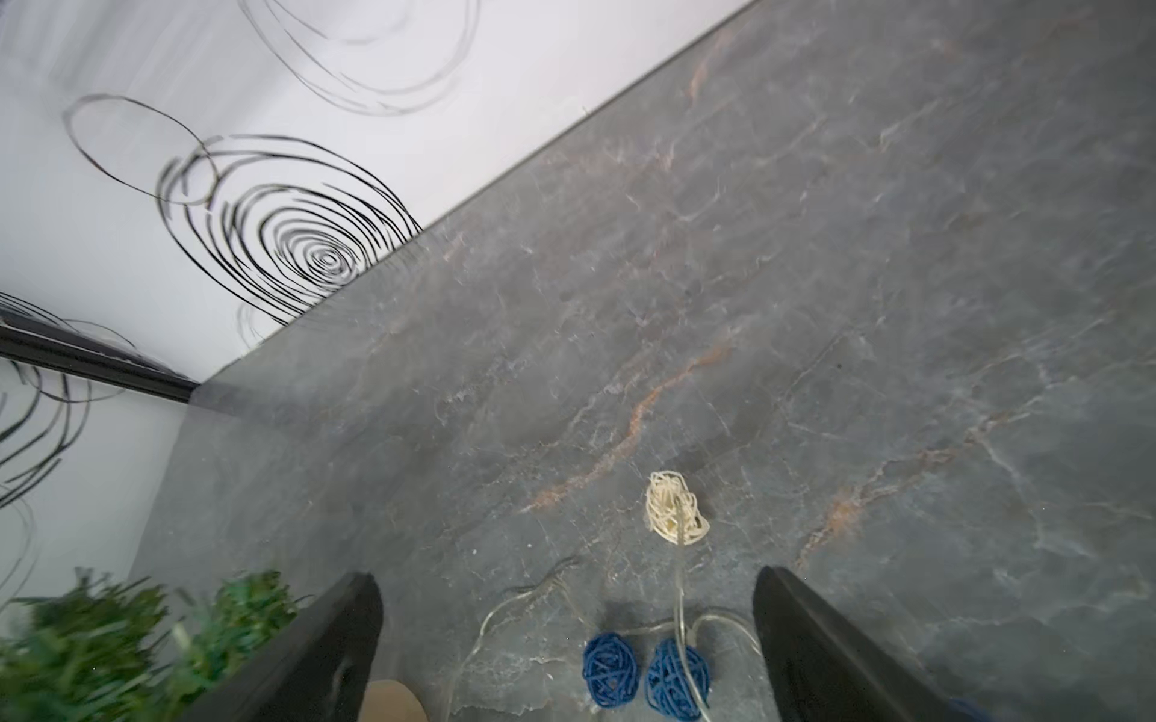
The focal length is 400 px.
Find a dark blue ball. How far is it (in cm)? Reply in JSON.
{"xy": [607, 657], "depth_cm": 19.7}
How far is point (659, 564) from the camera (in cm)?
22.1
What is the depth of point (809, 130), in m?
0.269
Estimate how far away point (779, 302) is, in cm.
23.8
